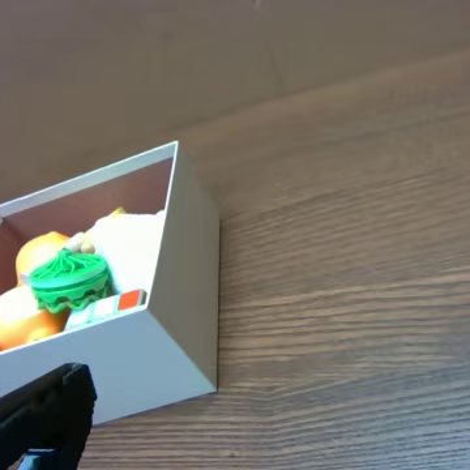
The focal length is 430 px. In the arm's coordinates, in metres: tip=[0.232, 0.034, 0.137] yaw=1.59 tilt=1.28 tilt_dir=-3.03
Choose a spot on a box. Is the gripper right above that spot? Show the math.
Box: at (149, 350)
Going straight down, the gripper lands: below the image
Gap right in the image: about -0.114 m
Gap up in the image: about 0.088 m
Image right, in the arm's axes = (cos(yaw), sin(yaw)) = (cos(1.59), sin(1.59)) = (-0.019, 1.000)
Image up, in the arm's axes = (-sin(yaw), cos(yaw)) = (-1.000, -0.019)
Move = gap right * image right + gap up * image up = -0.114 * (-0.019, 1.000) + 0.088 * (-1.000, -0.019) = (-0.086, -0.116) m
New position = tip + move = (0.232, 0.034) + (-0.086, -0.116) = (0.146, -0.082) m
Distance to move = sqrt((-0.086)^2 + (-0.116)^2) = 0.144 m
Lined up (within 0.02 m)? 0.144 >= 0.02, so no
